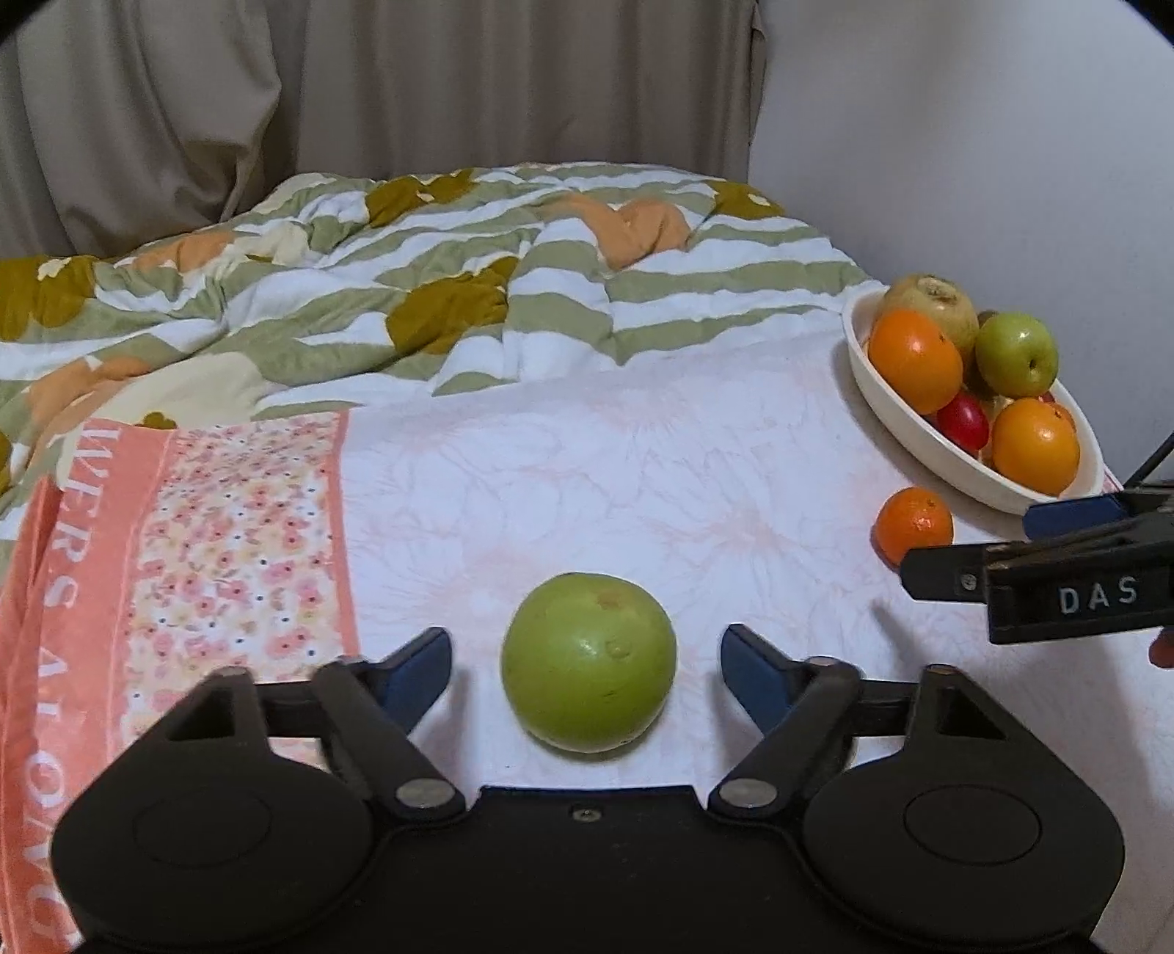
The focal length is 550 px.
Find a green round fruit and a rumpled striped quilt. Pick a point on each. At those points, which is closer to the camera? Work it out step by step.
Green round fruit: at (588, 665), depth ≈ 14.0 cm
Rumpled striped quilt: at (441, 279), depth ≈ 68.1 cm
Comparison: 14.0 < 68.1
Closer to the camera: green round fruit
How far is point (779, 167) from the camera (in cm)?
106.9
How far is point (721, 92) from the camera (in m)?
1.052
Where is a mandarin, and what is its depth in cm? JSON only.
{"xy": [914, 525], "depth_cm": 19.8}
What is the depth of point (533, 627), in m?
0.146
